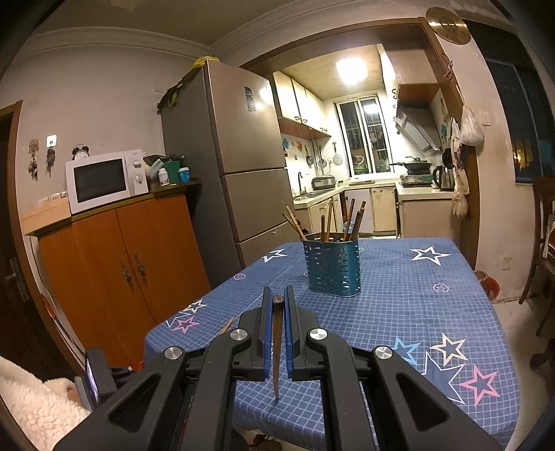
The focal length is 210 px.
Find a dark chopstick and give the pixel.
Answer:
[276, 350]

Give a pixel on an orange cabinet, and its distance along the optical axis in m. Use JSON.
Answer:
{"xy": [118, 264], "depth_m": 0.754}

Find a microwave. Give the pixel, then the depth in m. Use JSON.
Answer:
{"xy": [104, 180], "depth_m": 0.721}

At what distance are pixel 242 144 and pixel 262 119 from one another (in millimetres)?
287

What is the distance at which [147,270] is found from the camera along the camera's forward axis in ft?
2.90

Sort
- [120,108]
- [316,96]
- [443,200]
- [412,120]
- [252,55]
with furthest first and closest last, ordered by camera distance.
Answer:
[316,96]
[412,120]
[252,55]
[443,200]
[120,108]

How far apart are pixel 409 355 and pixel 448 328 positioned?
0.342ft

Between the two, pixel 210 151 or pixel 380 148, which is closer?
pixel 210 151

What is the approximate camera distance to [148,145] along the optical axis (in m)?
1.18

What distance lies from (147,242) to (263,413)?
0.93 meters

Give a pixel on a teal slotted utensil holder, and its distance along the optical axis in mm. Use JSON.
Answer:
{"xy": [332, 267], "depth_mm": 487}

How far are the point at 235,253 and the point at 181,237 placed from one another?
30.3 centimetres

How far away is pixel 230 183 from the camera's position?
3.343ft

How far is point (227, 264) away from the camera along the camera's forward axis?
1185 millimetres

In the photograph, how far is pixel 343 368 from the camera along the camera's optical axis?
0.06 metres

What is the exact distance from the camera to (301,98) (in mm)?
2297

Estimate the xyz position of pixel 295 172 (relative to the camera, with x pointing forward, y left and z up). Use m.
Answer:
(2.863, -0.254, 0.879)

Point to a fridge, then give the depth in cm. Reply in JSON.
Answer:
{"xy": [239, 173], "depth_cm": 106.2}

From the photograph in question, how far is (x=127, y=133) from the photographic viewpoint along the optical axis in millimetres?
1026

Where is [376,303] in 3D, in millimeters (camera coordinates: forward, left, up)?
(426, -224, -149)

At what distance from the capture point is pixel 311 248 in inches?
20.31

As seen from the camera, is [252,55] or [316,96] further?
[316,96]
